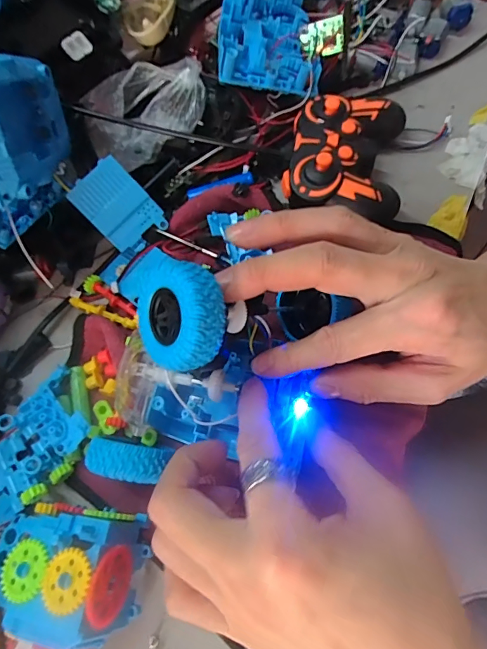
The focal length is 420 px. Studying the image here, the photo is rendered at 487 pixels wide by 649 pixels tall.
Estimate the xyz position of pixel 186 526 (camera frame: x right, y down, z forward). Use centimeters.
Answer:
(-2.4, 8.5, 17.6)

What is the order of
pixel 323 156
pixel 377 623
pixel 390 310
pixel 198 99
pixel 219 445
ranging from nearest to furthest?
pixel 377 623
pixel 390 310
pixel 219 445
pixel 323 156
pixel 198 99

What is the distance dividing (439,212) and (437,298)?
0.130m

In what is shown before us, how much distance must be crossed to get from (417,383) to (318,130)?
185mm

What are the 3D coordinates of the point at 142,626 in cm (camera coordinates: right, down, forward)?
(-5.5, 16.5, 22.8)

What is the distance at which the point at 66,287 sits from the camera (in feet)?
1.032

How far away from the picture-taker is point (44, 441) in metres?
0.253

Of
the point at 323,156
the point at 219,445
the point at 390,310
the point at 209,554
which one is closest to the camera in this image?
the point at 209,554

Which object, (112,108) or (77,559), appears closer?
(77,559)

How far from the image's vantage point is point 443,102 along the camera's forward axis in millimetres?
322

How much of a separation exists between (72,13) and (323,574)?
15.44 inches

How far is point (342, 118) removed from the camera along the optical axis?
28.9cm

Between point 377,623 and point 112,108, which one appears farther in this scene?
point 112,108

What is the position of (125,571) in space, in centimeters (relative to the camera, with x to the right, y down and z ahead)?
(-6.1, 12.7, 21.5)

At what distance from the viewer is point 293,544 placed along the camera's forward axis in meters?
0.150

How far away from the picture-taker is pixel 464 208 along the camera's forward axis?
28.9cm

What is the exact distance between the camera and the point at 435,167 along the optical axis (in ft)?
0.994

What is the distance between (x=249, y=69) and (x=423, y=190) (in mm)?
152

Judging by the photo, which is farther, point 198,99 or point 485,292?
point 198,99

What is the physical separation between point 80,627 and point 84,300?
0.197 m

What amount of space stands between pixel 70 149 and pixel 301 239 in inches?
7.83

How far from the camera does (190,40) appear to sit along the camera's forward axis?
34.9 centimetres

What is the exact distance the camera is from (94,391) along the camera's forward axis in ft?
0.911
